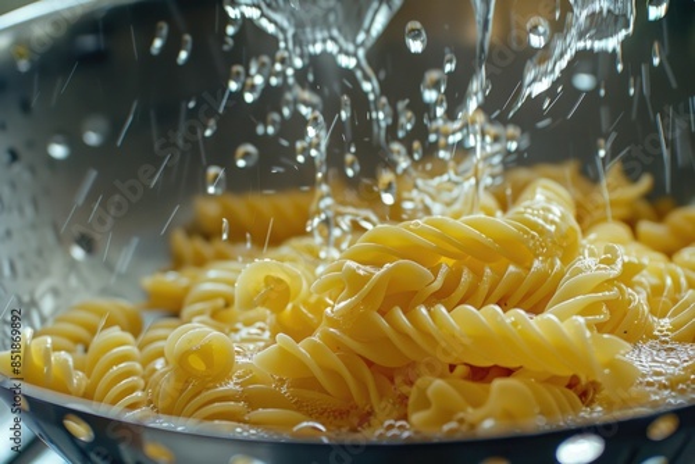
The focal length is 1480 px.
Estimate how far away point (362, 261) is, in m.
0.24
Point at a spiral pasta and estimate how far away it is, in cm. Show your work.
Pixel: (488, 404)
Edge pixels: (407, 406), (581, 403)
Size in pixels = sqrt((581 - 407)^2 + (406 - 403)^2) = 174 px
Real size ≈ 2.5 cm
Depth = focal length * real size / size in pixels = 1480 * 2.5 / 174 = 21.3 cm
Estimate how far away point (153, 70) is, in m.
0.34
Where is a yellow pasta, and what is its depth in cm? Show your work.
Pixel: (114, 370)
Edge pixels: (107, 328), (123, 407)
Size in pixels = sqrt((123 - 107)^2 + (407 - 328)^2) = 81 px
Real size ≈ 1.5 cm
Depth = focal length * real size / size in pixels = 1480 * 1.5 / 81 = 27.4 cm
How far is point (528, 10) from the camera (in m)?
0.35
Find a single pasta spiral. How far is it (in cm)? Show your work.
Pixel: (491, 343)
Edge pixels: (321, 329), (635, 368)
Size in pixels = sqrt((635 - 321)^2 + (368 - 329)^2) = 316 px
Real size ≈ 4.8 cm
Depth = focal length * real size / size in pixels = 1480 * 4.8 / 316 = 22.5 cm
